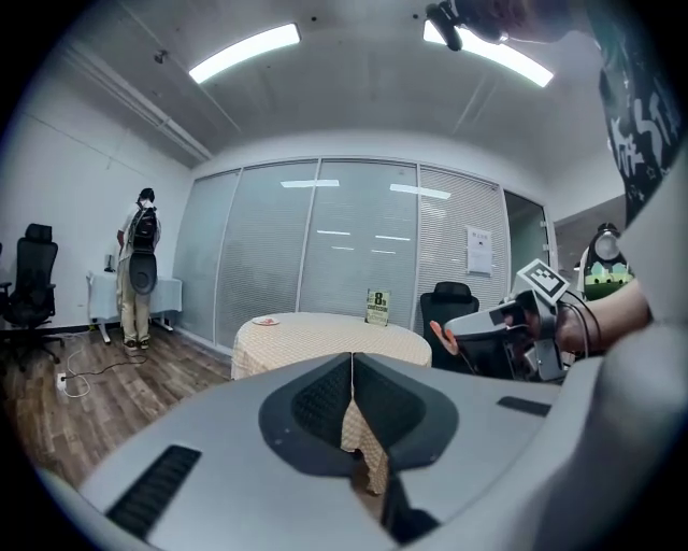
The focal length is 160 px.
1. Give a pixel on the plate, and its distance along the optical axis in meters.
(267, 320), 0.88 m
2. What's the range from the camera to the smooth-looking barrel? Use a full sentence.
I can't find the smooth-looking barrel in this picture.
3. Estimate the true distance between the spot at pixel (305, 240) and the spot at pixel (350, 184). Use a full sentence.
The spot at pixel (350, 184) lies at a distance from the spot at pixel (305, 240) of about 0.76 m.
